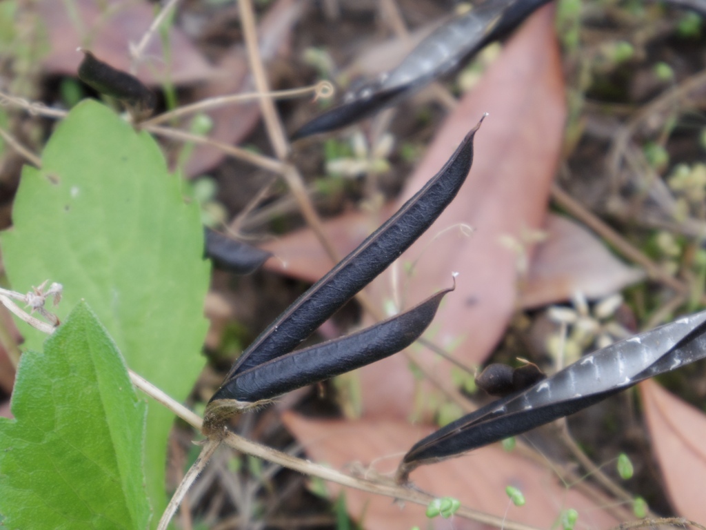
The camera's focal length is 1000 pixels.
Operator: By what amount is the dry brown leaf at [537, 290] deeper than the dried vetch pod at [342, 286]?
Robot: approximately 5.9 cm
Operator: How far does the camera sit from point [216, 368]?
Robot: approximately 17.3 cm
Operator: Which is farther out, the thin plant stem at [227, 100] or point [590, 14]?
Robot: point [590, 14]
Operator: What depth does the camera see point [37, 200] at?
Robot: approximately 14.0 cm
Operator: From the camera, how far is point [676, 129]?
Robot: approximately 19.2 cm
